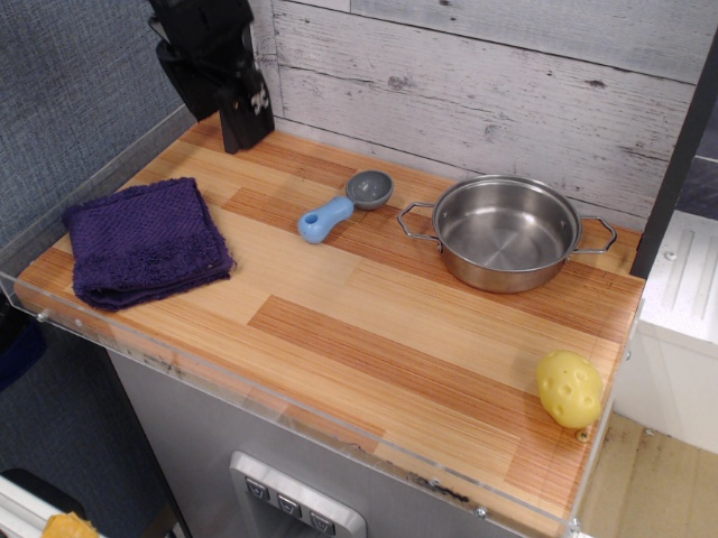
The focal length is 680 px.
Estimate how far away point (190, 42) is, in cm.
38.8
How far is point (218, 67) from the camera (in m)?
0.390
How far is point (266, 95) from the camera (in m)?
0.414
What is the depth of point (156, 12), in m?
0.389
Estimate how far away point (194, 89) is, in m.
0.455
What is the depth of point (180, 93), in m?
0.454
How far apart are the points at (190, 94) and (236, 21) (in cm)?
7.2
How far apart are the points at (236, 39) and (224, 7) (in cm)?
1.9
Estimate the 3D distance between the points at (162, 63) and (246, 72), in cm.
8.5
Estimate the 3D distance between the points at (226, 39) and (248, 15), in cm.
2.0
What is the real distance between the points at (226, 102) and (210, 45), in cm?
3.5
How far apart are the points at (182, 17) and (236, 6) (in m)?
0.036
